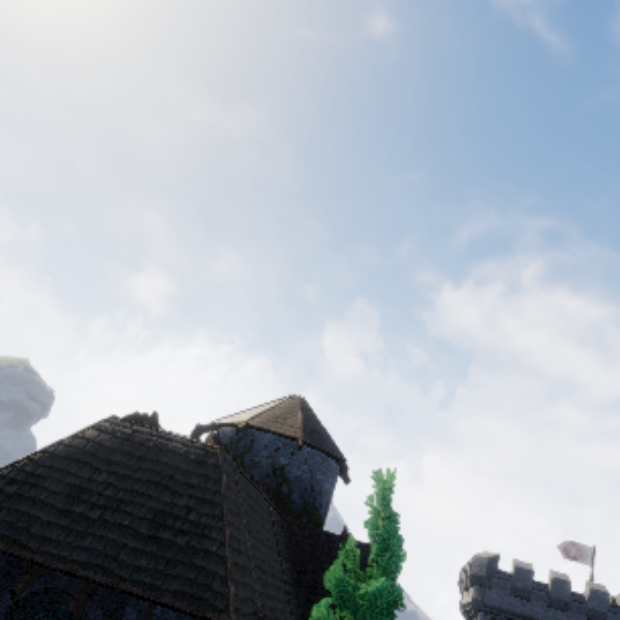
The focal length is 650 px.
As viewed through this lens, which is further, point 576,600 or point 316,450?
point 576,600

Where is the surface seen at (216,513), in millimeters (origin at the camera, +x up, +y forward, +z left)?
(-4167, 15572, 1840)

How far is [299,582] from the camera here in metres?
25.7

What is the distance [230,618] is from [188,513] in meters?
2.61

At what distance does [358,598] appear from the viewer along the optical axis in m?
16.3

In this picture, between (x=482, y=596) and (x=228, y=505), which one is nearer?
(x=228, y=505)

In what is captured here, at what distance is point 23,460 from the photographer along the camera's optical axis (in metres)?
16.5

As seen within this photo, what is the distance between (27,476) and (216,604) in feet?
17.5

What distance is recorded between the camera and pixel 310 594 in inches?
1004

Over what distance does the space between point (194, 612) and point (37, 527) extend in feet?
12.7

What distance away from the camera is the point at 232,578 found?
14870 millimetres

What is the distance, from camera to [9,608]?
14871mm

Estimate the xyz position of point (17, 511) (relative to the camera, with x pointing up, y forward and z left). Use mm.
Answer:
(-3910, 15469, 5894)

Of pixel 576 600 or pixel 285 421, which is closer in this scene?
pixel 285 421

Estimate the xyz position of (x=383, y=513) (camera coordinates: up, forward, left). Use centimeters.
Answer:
(-481, 1728, -201)

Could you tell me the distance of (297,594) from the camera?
83.1 ft

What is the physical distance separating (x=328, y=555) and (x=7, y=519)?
14.3 metres

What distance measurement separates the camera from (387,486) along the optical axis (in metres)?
17.4

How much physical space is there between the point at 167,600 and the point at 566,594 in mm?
40395

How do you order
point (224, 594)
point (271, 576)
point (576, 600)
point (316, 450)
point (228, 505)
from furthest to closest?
point (576, 600) > point (316, 450) > point (271, 576) > point (228, 505) > point (224, 594)

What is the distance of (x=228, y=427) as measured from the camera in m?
29.2

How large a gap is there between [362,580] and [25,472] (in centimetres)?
803

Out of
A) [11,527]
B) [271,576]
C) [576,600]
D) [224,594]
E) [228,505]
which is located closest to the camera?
[224,594]
